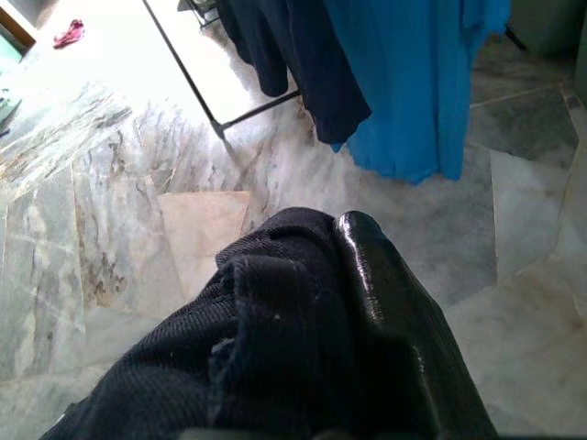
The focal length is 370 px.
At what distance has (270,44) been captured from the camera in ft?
2.078

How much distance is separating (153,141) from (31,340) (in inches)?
27.84

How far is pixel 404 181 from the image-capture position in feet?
2.948

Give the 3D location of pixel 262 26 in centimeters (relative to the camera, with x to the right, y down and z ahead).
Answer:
(-4.9, -30.1, 59.2)

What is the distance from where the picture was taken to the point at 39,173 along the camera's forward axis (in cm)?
145.0

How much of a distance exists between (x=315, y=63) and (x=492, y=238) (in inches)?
21.57

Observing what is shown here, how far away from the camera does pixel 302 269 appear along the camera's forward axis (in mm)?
64

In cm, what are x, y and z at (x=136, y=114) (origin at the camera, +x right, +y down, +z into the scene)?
(-60.0, -38.5, 141.4)

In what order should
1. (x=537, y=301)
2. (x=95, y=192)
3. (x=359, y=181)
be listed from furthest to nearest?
(x=95, y=192), (x=359, y=181), (x=537, y=301)

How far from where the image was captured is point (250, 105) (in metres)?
1.211

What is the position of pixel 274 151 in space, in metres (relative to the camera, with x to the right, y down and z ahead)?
(-0.055, -0.184, 1.082)

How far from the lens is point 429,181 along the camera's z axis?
0.877 m

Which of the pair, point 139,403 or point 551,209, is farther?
point 551,209

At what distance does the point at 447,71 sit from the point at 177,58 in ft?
2.485

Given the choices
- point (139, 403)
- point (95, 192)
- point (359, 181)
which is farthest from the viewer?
point (95, 192)

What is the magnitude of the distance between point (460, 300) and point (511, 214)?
0.223 m

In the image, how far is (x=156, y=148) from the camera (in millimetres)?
1274

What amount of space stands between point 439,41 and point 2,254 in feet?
4.862

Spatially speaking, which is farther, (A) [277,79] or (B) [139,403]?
(A) [277,79]

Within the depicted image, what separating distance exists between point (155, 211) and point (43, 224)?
0.478 meters

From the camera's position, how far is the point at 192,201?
109.8cm

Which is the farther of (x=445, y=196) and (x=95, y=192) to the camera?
(x=95, y=192)

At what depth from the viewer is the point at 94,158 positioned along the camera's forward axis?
1.371 m
